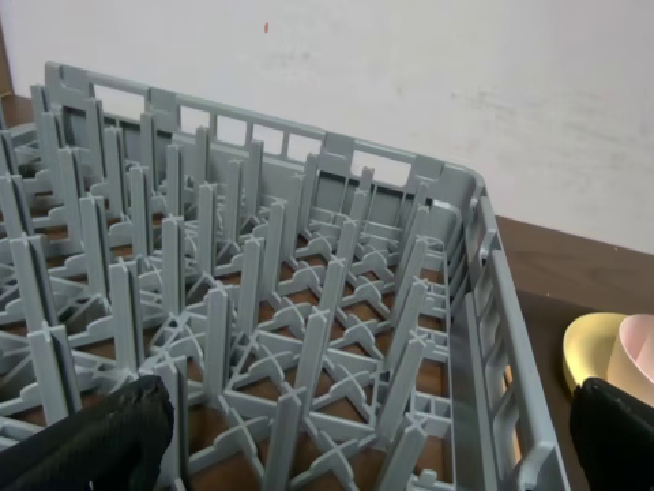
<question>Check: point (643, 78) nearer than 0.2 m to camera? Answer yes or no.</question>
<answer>no</answer>
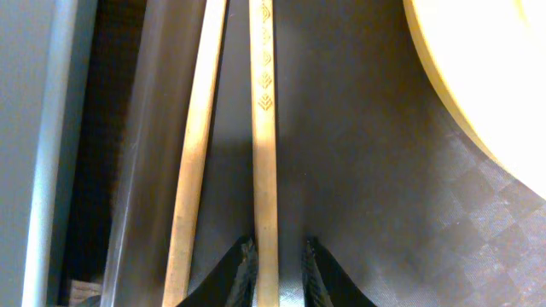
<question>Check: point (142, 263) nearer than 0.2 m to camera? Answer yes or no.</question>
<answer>yes</answer>
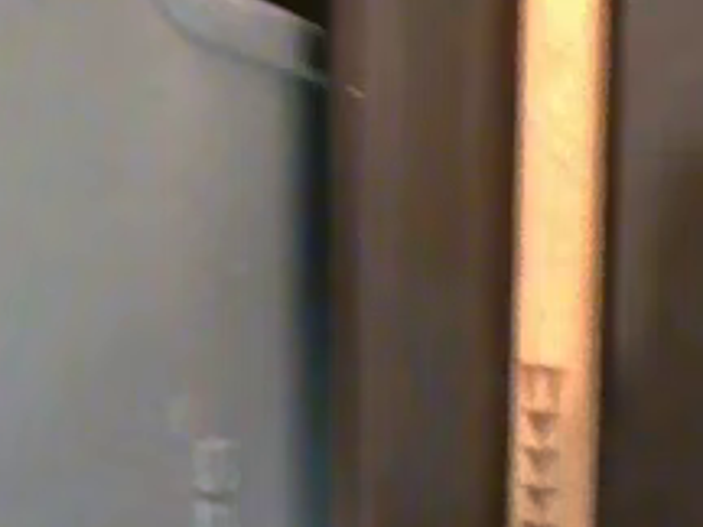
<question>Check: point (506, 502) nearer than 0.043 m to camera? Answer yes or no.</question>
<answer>no</answer>
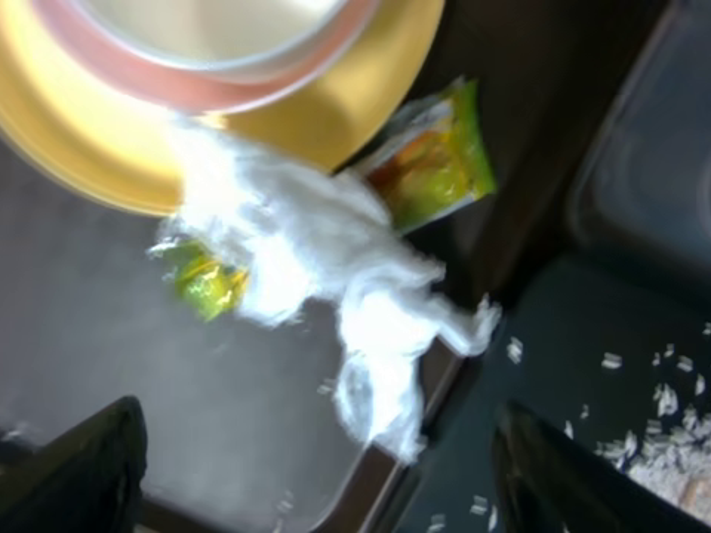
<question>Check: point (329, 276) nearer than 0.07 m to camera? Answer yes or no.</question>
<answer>no</answer>
